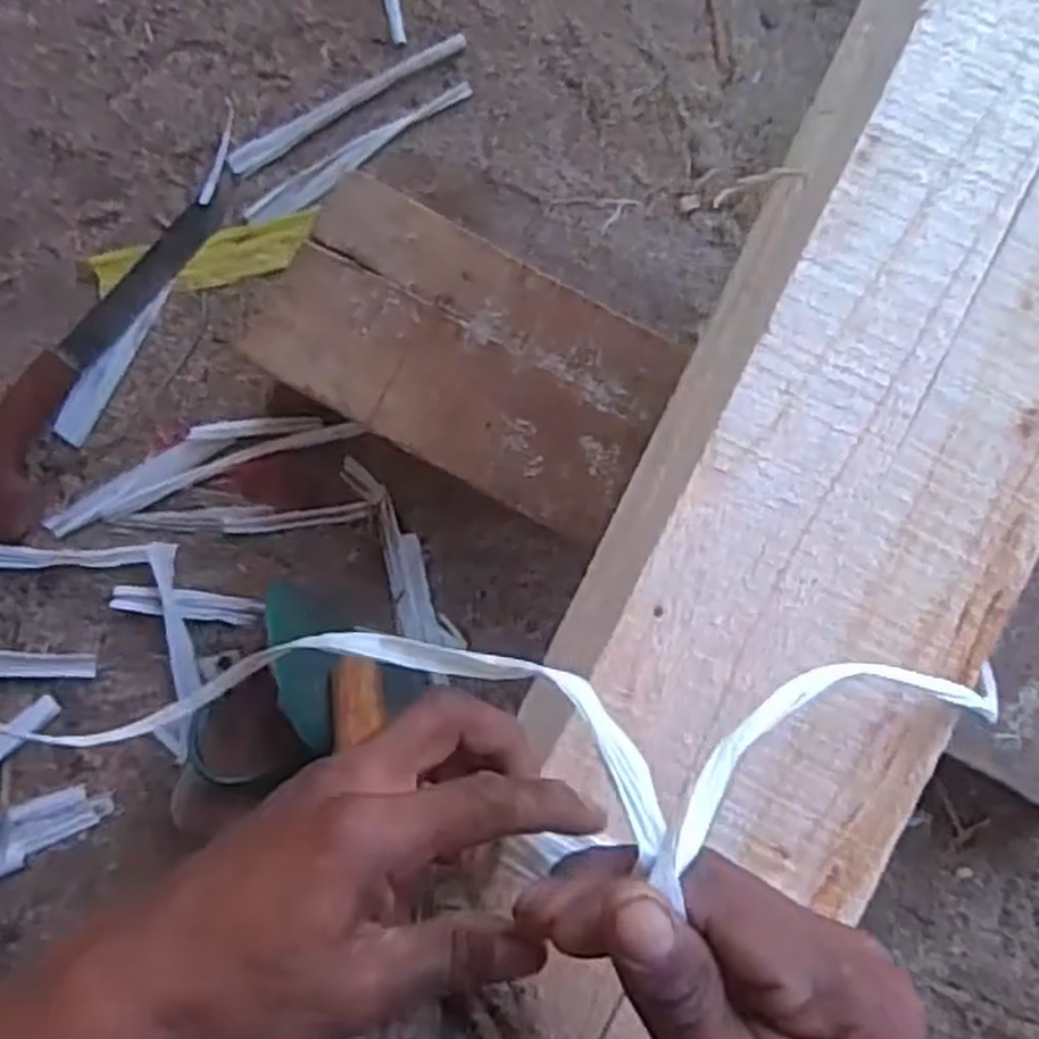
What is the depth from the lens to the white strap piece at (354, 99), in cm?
59.7
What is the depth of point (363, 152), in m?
0.59
